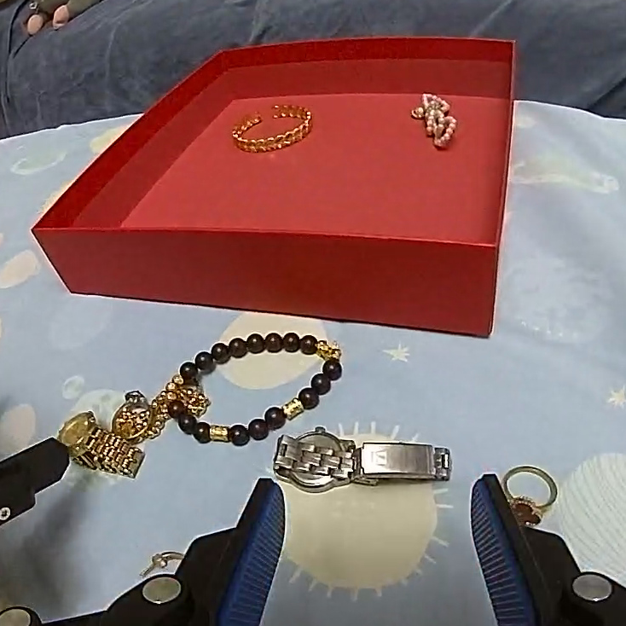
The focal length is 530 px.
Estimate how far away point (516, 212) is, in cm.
26.8
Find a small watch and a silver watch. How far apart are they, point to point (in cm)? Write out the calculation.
Small watch: pixel (92, 446), depth ≈ 19.1 cm
Silver watch: pixel (315, 461), depth ≈ 18.6 cm
Difference in the image plane ≈ 9.4 cm
Depth difference = 19.1 − 18.6 = 0.5 cm
Distance = √(difference in the image plane² + depth difference²) = √(9.4² + 0.5²) = 9.4 cm
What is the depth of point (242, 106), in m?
0.40
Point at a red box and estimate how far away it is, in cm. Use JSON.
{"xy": [391, 207], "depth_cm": 28.3}
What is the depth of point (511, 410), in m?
0.20
